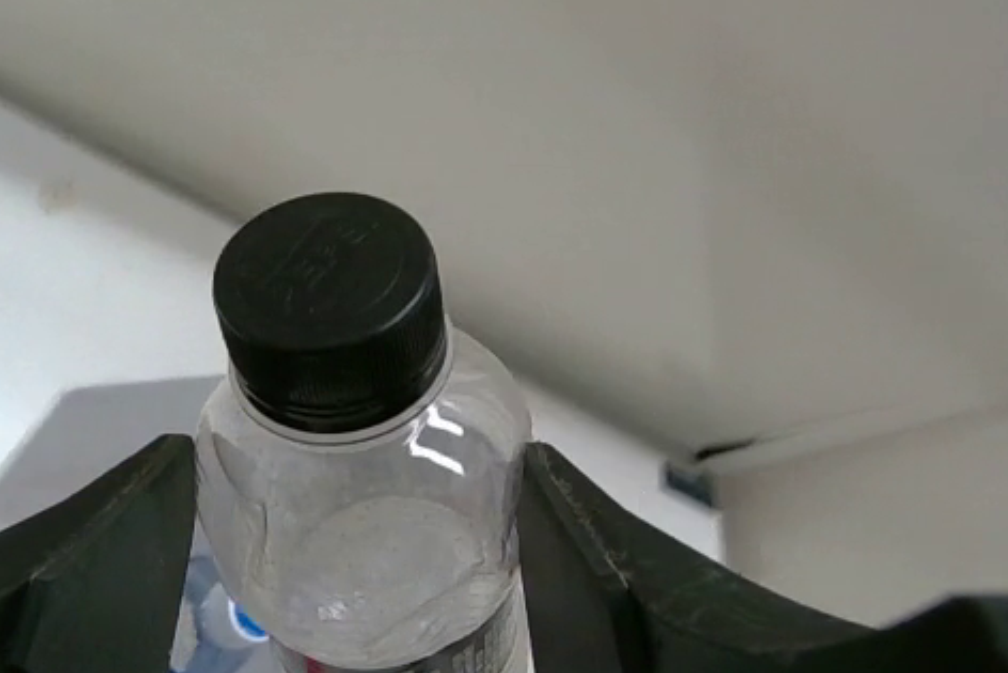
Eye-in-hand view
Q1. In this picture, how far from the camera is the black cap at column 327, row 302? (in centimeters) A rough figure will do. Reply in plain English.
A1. The black cap at column 327, row 302 appears at a camera distance of 11 centimeters.

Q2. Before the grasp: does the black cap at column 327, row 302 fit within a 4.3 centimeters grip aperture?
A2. yes

